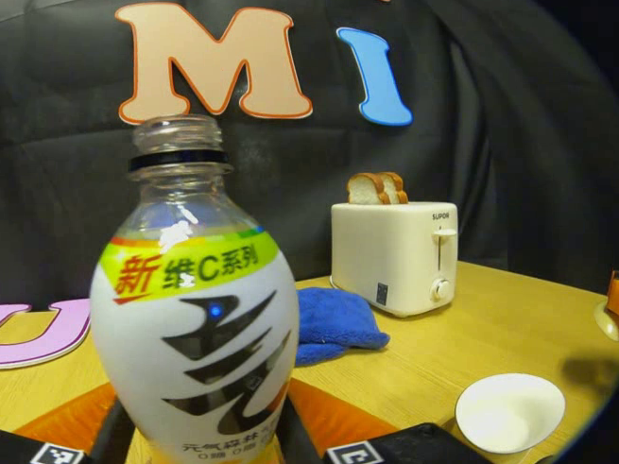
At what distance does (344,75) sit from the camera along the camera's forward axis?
65.0 centimetres

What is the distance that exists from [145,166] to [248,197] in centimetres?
53.0

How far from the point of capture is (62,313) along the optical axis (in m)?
0.395

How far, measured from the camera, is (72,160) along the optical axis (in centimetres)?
42.4

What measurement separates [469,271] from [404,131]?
424mm

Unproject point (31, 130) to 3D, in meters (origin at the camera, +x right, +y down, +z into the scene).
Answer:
(-0.510, -0.245, 0.369)

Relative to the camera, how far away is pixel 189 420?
0.072 m

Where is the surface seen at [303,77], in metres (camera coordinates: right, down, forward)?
(0.015, -0.387, 0.603)

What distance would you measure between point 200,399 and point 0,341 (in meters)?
0.461

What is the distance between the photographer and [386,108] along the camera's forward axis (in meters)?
0.714

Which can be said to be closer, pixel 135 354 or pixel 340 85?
pixel 135 354

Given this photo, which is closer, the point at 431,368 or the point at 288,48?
the point at 431,368

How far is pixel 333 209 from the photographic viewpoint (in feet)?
1.973

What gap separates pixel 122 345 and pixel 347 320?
1.086ft

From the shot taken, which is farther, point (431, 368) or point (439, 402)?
point (431, 368)

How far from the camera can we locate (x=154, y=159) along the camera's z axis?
81 mm

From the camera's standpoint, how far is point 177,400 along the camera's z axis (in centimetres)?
6.9
